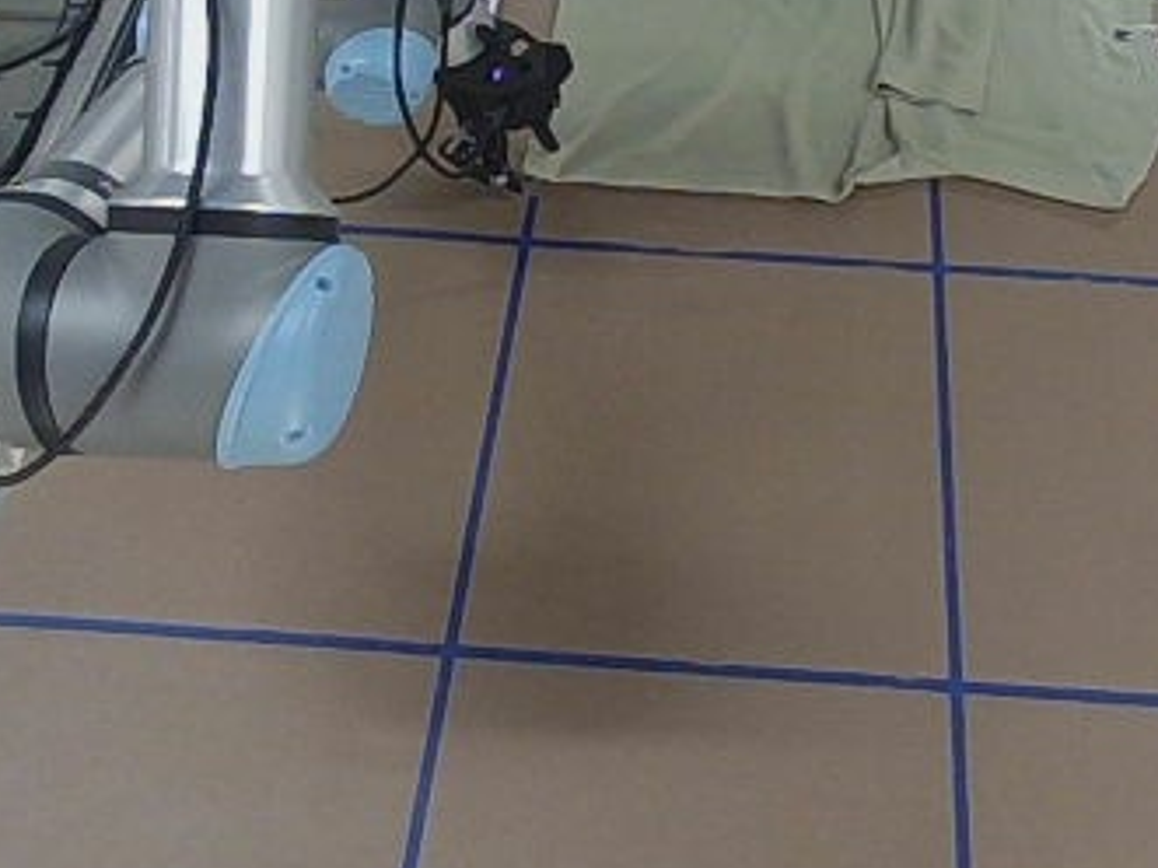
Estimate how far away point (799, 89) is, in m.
1.357
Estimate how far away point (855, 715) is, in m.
0.989
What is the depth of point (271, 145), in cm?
65.6
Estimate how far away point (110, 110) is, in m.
0.828
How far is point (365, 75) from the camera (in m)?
0.957
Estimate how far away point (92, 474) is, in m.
1.105
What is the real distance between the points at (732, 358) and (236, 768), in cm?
52.4
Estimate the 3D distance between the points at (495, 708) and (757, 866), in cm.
22.8
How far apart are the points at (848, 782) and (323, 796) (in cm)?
39.0
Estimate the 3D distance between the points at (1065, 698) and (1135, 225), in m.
0.484
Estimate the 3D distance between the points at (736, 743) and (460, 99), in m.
0.593
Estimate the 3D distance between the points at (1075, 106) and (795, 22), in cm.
31.3
